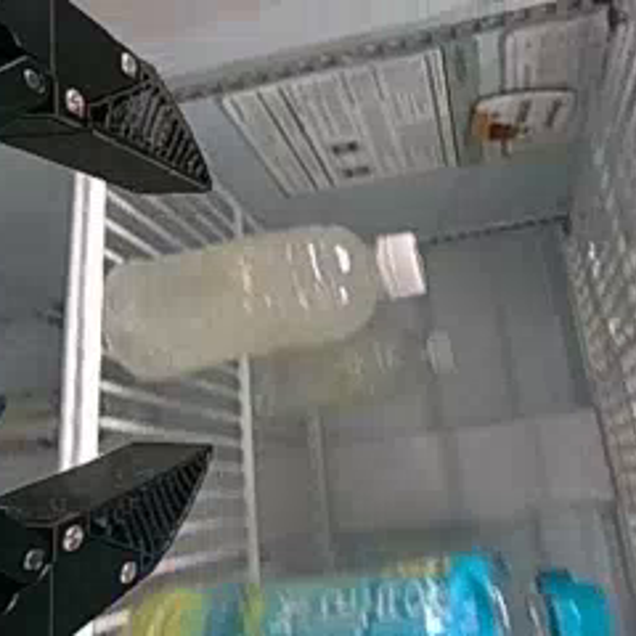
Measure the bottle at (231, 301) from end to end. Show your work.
Actual size ~ 15.4 cm
Endpoints: (107, 329), (420, 261)
Size in the image = sqrt((420 - 107)**2 + (329 - 261)**2) = 320 px
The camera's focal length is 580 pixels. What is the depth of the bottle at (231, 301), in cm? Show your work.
Distance = focal length * actual size / size in the image = 580 * 15.4 / 320 = 27.9 cm
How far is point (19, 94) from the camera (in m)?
0.11
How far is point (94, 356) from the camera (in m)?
0.26
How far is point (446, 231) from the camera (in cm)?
57.8
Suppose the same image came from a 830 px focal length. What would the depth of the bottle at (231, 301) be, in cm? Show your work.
Distance = focal length * actual size / size in the image = 830 * 15.4 / 320 = 39.9 cm
